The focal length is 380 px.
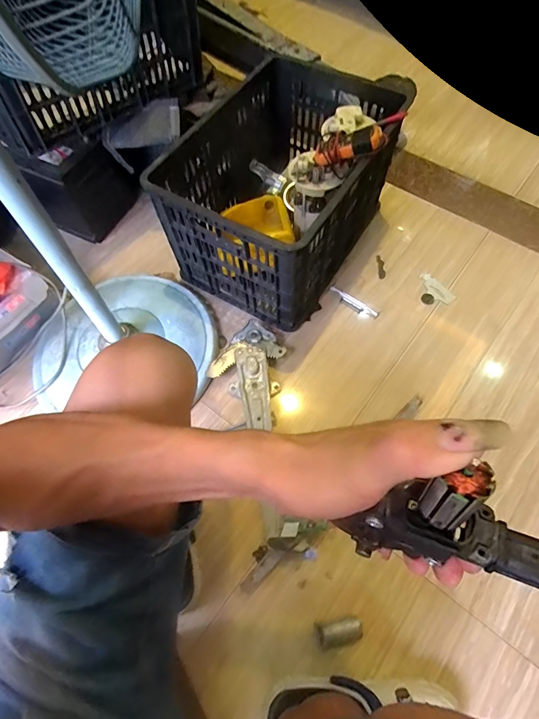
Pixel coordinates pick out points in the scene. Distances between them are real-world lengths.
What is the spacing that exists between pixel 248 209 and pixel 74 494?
0.781 metres

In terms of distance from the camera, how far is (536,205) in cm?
96.1

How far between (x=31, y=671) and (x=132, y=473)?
207 mm

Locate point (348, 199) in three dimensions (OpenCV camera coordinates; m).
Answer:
(0.145, -0.295, 0.700)

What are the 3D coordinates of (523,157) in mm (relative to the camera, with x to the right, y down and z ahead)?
(693, -552, 1034)

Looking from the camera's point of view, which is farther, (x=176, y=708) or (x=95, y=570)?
(x=176, y=708)

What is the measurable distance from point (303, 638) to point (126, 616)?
0.390 metres

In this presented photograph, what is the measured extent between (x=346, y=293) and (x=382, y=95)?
1.367 feet

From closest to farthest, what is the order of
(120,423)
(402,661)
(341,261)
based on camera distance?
(120,423) < (402,661) < (341,261)

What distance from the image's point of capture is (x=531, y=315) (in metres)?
0.821

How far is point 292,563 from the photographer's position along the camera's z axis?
640 millimetres

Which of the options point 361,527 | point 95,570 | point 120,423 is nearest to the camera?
point 361,527

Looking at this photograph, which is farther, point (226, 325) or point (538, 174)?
point (538, 174)

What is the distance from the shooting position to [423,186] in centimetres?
100.7

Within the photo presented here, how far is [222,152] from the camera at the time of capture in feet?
2.701

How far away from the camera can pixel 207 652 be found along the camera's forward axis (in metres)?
0.590

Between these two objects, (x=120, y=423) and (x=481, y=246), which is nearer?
(x=120, y=423)

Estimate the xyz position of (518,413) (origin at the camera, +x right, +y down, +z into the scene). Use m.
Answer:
(0.484, 0.106, 0.734)

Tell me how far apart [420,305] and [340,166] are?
1.131 feet

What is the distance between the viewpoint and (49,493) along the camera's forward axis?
0.773 feet

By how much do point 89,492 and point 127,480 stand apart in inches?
1.01

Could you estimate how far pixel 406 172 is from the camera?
3.372 ft

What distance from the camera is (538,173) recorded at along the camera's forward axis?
1002 millimetres
